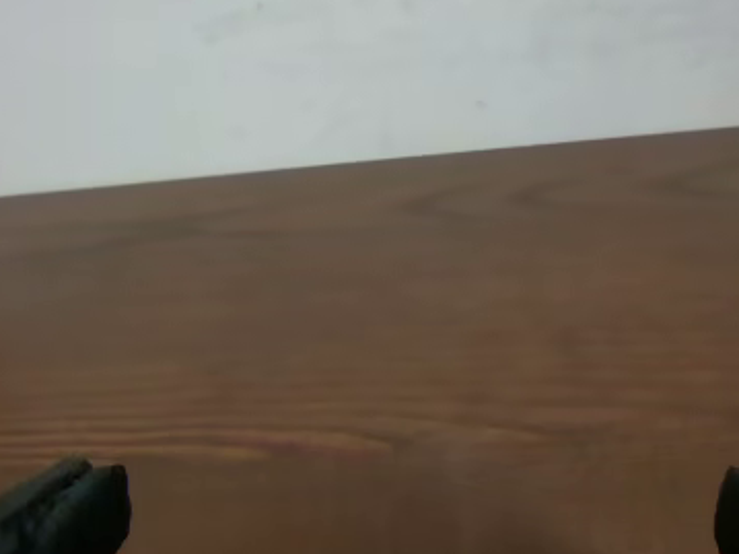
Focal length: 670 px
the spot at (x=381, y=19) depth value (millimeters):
551
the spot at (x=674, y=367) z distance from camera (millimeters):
339
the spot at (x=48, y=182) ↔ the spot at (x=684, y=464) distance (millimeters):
606
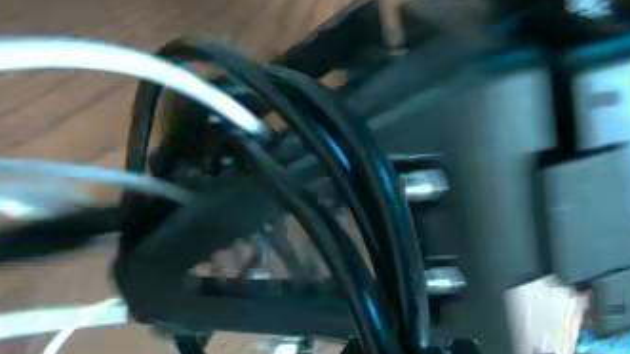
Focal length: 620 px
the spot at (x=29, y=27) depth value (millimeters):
365
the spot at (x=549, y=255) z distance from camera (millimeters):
110
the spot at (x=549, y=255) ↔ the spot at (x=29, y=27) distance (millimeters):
337
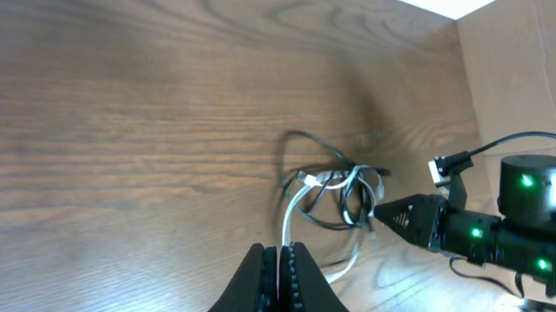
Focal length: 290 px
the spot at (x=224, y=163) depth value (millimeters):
364
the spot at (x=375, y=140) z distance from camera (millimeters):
548
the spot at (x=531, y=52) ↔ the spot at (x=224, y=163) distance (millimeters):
833
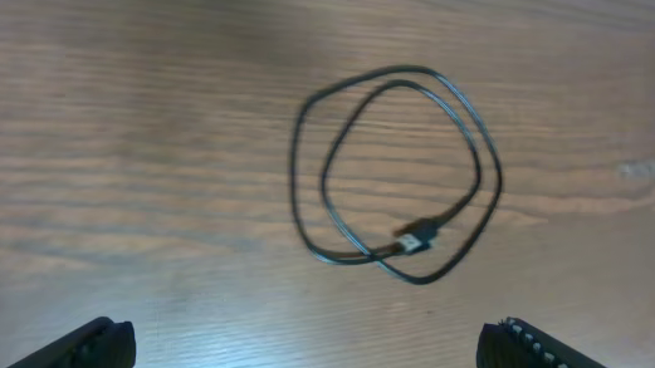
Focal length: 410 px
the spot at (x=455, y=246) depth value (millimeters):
346
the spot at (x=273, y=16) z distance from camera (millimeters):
304
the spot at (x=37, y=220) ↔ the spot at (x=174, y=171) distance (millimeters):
86
